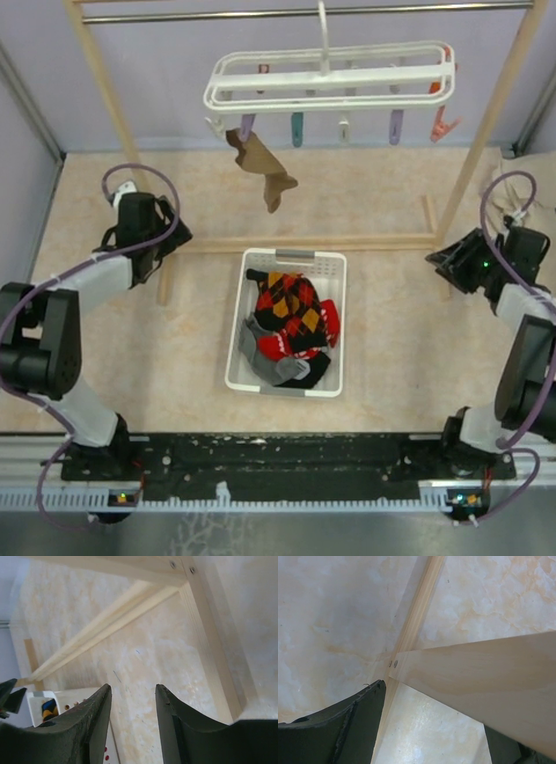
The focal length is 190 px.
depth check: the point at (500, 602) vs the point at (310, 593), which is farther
the point at (500, 602)

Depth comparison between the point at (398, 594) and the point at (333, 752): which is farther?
the point at (398, 594)

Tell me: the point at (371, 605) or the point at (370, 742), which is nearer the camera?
the point at (370, 742)

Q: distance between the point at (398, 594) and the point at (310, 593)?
83 millimeters

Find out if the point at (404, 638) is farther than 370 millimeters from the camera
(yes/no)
no

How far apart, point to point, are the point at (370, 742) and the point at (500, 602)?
228 millimeters

